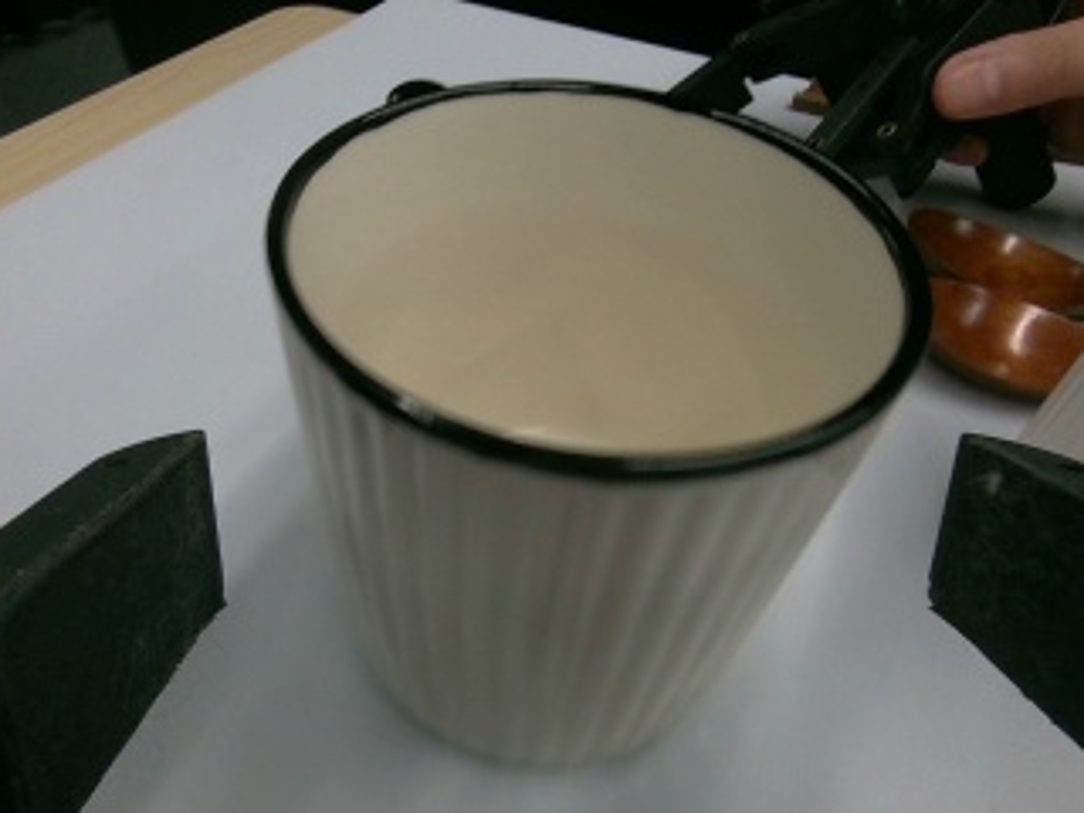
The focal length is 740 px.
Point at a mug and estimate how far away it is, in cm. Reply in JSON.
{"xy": [641, 489], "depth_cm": 7.8}
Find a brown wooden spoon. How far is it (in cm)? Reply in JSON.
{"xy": [1007, 347], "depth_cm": 20.9}
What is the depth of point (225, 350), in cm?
21.9
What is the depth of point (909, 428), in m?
0.210
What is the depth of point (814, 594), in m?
0.172
